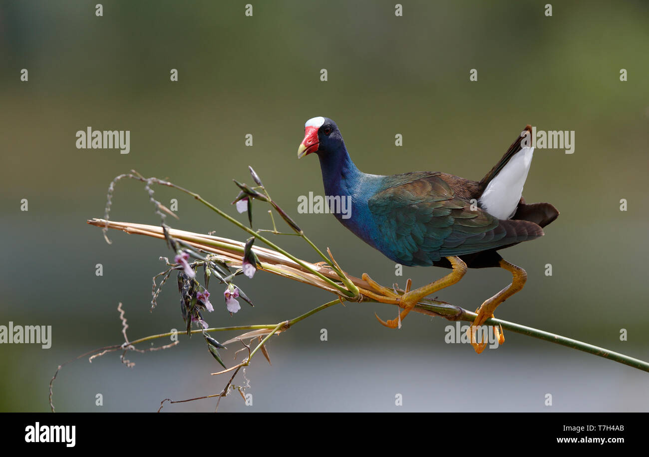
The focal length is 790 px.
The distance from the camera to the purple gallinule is 79.4 centimetres.
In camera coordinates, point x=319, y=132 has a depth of 79.3 centimetres.
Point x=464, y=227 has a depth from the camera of 78.1 centimetres.
